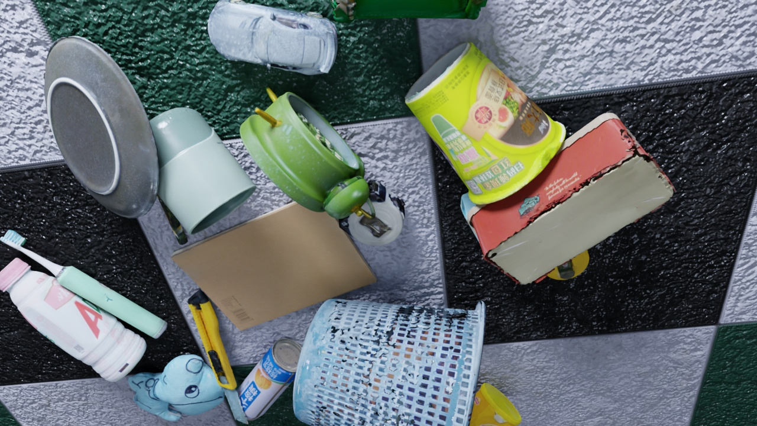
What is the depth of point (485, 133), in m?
0.456
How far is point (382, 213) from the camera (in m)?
0.599
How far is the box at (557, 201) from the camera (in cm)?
50.7
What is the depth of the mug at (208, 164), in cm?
55.7
